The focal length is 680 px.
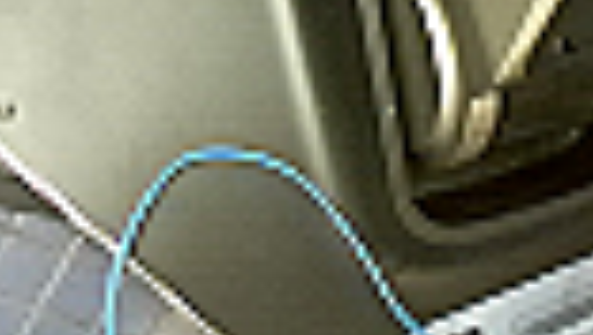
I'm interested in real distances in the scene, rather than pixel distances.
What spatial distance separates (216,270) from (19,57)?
14.1cm

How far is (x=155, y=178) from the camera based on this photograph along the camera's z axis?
363 millimetres

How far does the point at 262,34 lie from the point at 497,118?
137 mm

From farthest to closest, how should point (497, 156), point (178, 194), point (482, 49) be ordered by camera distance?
point (497, 156) > point (178, 194) > point (482, 49)

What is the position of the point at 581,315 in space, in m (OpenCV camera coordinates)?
(0.179, 0.095, 0.414)

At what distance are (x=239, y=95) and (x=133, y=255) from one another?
3.79 inches

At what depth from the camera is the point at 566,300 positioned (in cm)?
43.0

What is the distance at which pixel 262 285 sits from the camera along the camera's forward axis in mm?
380

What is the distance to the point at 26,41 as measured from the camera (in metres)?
0.346

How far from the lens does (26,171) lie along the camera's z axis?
34.5 cm

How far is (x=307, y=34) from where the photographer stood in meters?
0.376

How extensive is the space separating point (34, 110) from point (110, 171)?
4.4cm

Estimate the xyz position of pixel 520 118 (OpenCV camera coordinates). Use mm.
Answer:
(114, -25, 334)

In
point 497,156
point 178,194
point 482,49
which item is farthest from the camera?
point 497,156

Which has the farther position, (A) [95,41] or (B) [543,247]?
(B) [543,247]

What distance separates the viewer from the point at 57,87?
34.9cm

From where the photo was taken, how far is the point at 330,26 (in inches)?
14.53

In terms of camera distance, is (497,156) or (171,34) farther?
(497,156)

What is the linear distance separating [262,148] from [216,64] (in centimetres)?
5.1

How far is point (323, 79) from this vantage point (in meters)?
0.379

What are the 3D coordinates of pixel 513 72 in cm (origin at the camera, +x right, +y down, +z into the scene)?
(9.7, -4.3, 29.4)

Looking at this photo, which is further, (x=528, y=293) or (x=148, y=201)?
(x=528, y=293)

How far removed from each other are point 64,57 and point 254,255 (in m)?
0.137
